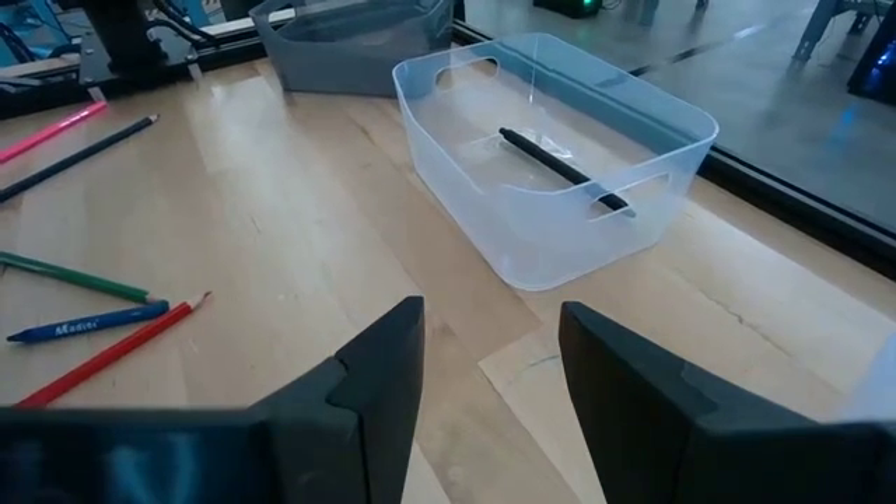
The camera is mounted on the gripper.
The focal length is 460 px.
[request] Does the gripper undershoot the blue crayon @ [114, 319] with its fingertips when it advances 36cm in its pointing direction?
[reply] No
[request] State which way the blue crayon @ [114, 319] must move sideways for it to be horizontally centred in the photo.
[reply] Right
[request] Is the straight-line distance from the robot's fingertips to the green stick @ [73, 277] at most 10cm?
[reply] No
